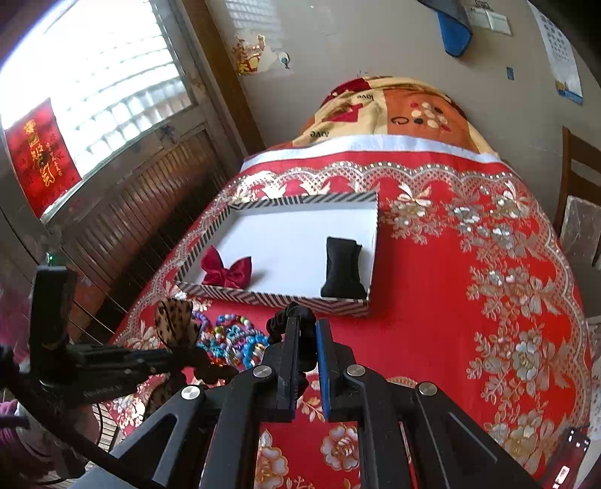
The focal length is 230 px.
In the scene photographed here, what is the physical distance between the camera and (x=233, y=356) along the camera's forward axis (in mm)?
264

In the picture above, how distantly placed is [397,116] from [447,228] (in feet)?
1.287

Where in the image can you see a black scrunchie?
(307,318)

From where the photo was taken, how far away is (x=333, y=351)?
85mm

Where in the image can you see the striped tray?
[277, 299]

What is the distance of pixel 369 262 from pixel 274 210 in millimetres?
243

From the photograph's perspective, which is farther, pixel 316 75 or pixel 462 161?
pixel 316 75

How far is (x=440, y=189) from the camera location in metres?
0.381

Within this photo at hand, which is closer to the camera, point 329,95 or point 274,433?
point 274,433

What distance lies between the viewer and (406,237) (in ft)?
1.104

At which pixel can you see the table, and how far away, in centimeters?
[432,300], 25.4 centimeters

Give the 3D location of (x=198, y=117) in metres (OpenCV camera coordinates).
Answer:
(-0.363, -0.522, 0.630)

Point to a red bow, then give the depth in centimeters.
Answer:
(225, 271), 36.1 centimeters

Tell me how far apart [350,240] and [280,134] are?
764mm

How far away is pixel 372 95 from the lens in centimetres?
56.6

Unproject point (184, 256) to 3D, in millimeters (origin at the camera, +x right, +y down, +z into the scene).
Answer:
(-267, -25, 481)

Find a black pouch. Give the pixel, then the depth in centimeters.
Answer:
(343,269), 28.1 centimeters

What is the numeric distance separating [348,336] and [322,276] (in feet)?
0.329

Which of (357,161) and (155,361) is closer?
(155,361)

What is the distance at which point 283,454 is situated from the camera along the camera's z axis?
0.182 m

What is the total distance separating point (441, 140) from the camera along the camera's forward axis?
40.5cm

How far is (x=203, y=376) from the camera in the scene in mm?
186
